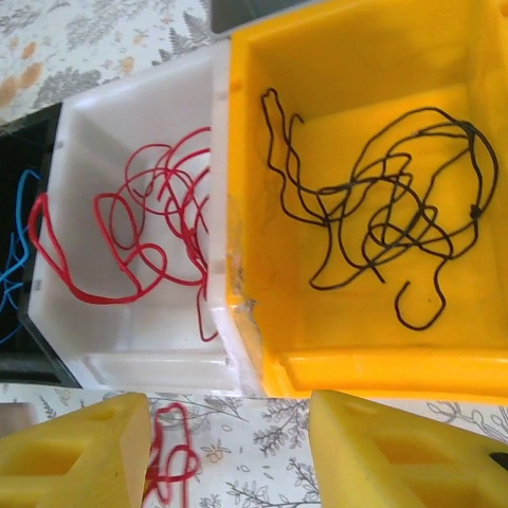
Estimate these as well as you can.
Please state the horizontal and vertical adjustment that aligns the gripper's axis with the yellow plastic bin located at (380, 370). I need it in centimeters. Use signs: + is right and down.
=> (6.4, 4.5)
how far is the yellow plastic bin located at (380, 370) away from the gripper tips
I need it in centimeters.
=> 10.2
